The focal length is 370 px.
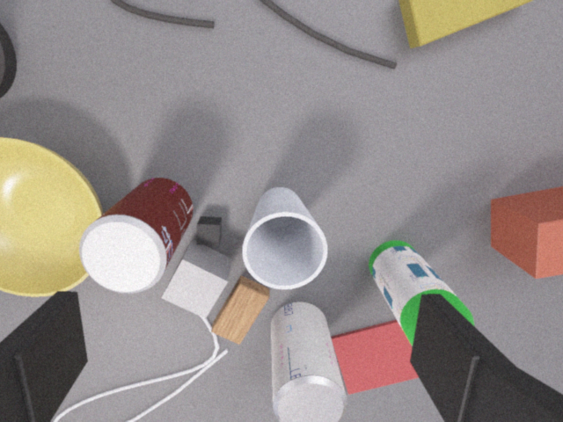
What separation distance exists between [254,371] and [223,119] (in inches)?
12.28

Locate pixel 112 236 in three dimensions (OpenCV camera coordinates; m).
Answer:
(-0.125, 0.018, 0.264)

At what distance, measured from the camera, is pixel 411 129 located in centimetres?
37.1

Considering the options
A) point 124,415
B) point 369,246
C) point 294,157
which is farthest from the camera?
point 124,415

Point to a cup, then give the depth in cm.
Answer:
[283, 242], 36.6 cm

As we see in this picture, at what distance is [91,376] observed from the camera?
0.455 meters

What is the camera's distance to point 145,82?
13.53 inches

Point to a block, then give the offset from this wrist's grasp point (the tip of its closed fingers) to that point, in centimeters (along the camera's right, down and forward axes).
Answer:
(208, 230), offset (-6.6, -1.4, 26.6)

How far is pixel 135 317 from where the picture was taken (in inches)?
16.90

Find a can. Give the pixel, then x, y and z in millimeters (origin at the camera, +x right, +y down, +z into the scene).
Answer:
(137, 236), at (-106, 19, 265)

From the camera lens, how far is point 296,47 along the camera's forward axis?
341mm

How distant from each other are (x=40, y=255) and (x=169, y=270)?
0.450 feet

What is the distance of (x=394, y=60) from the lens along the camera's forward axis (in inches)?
13.73

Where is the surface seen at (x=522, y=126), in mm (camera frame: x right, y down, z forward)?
(237, -84, 375)

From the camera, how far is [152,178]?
0.369m

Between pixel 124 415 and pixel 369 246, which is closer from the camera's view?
pixel 369 246

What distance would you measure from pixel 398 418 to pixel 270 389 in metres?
0.177

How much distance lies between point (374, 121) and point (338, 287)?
189mm

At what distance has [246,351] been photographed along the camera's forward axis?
45.2cm

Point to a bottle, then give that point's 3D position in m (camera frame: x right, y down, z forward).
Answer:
(408, 283), at (0.113, 0.065, 0.333)

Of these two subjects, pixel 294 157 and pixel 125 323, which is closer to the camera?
pixel 294 157
